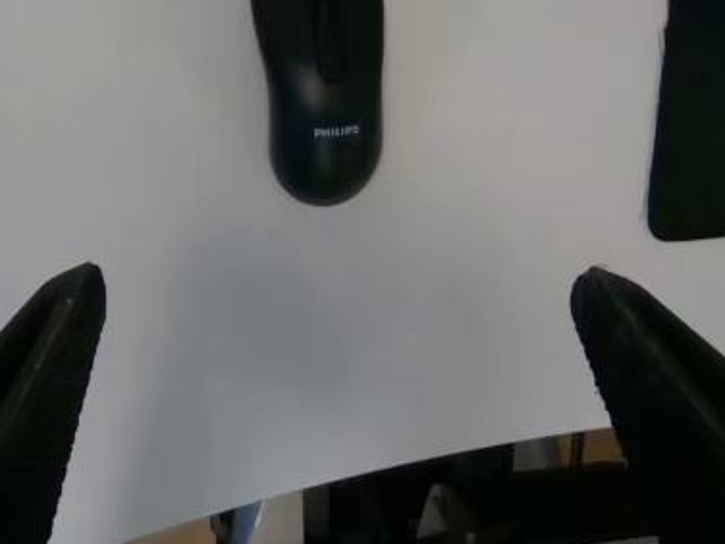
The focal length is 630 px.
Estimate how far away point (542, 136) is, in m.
0.325
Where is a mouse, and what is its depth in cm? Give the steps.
Pixel: (319, 0)
Endpoints: (267, 84), (380, 84)
Size in pixels = 380 − 267 = 113 px
Actual size ≈ 5.1 cm
Depth = focal length × actual size / size in pixels = 630 × 5.1 / 113 = 28.4 cm
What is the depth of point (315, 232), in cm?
32.2
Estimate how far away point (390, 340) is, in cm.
34.5
